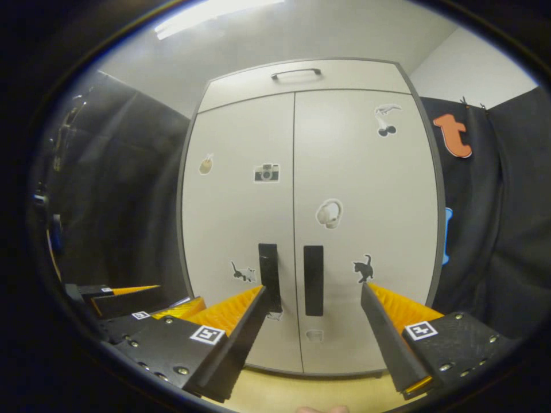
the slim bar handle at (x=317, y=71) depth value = 303 millimetres
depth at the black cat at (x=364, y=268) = 255 millimetres
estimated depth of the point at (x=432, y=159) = 226 millimetres
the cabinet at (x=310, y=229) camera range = 286 millimetres
